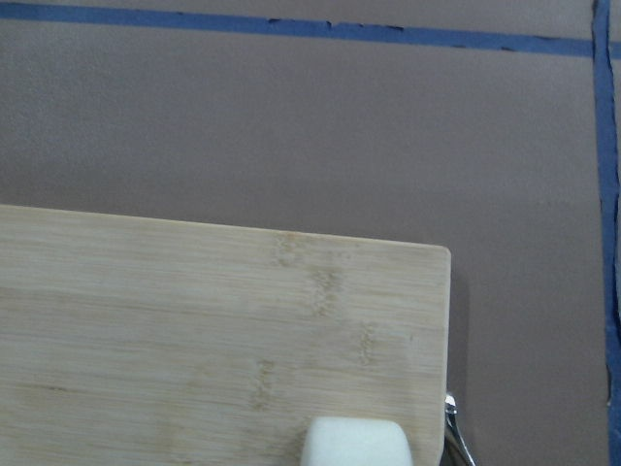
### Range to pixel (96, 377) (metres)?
~0.179 metres

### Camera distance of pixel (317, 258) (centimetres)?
~18.7 centimetres

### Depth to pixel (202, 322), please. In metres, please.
~0.182 metres

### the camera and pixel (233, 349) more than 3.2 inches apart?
yes

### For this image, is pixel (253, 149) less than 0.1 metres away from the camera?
no

